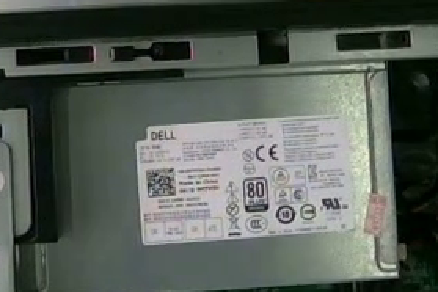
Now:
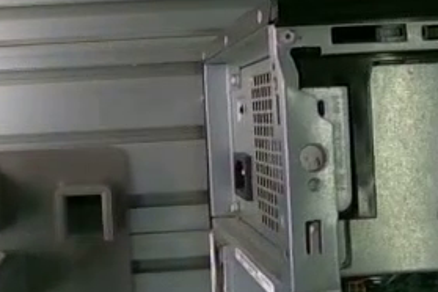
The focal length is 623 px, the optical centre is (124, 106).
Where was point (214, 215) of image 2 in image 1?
hidden
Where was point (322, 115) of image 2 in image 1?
out of view
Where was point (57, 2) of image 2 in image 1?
out of view
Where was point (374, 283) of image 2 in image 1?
out of view
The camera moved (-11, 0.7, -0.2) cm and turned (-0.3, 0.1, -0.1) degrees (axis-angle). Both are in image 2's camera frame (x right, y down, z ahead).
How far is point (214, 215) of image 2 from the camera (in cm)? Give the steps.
Same point in image 1: hidden, so can't triangulate
Depth: about 37.0 cm
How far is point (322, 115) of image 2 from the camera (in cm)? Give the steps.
Same point in image 1: out of view, so can't triangulate
Depth: about 21.1 cm
